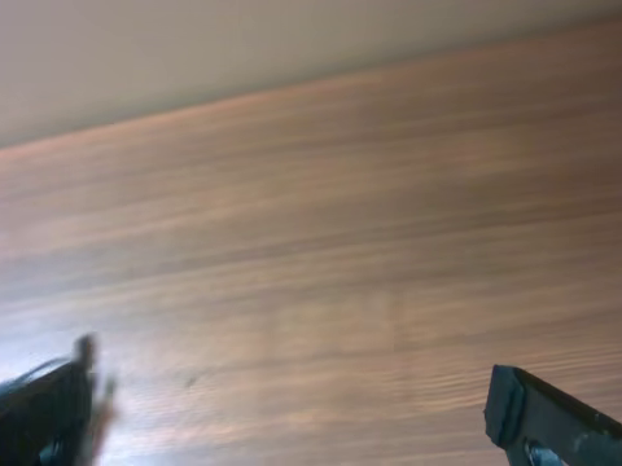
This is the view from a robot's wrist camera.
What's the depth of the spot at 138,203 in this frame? 44.4 centimetres
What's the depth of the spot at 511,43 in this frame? 50.0 centimetres
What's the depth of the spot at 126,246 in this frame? 41.7 centimetres
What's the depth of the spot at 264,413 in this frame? 31.7 centimetres
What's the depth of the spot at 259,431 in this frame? 31.0 centimetres
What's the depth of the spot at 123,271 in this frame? 40.1 centimetres
